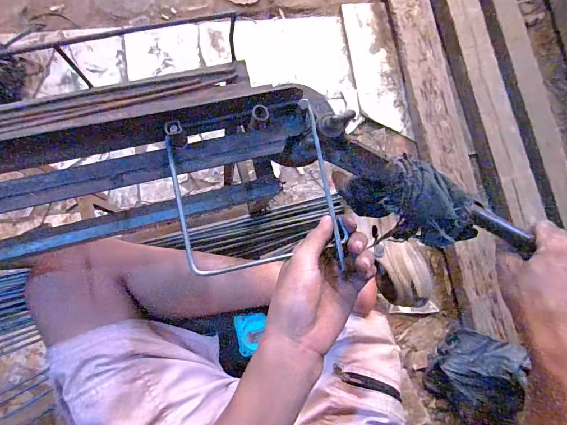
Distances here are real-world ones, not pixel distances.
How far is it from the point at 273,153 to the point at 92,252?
0.918ft

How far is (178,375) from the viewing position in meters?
0.440

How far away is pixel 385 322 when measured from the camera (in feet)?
1.806

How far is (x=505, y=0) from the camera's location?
1.252m

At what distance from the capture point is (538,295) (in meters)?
0.327

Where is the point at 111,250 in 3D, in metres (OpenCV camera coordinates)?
(-0.236, 0.052, 0.436)

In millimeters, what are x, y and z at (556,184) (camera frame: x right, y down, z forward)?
(929, -98, 1200)

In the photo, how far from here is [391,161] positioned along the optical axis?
347 mm

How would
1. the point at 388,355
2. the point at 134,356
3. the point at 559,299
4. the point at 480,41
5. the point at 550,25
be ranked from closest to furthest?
the point at 559,299
the point at 134,356
the point at 388,355
the point at 480,41
the point at 550,25

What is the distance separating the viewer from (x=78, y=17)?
3.456 ft

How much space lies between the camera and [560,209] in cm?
120.8

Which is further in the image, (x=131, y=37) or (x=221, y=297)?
(x=131, y=37)

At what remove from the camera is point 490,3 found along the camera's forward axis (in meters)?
1.245

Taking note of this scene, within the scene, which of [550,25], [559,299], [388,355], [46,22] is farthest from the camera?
[550,25]

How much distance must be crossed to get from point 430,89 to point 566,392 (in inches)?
42.82

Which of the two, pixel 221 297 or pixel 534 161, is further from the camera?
pixel 534 161

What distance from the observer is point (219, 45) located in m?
1.140

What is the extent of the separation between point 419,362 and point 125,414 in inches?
41.75

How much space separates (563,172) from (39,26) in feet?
5.925

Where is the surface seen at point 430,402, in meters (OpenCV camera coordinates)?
(0.508, 0.660, 1.186)

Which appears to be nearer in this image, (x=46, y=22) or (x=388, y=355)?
(x=388, y=355)

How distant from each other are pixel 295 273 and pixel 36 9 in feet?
4.389

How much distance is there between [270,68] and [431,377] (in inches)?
48.10
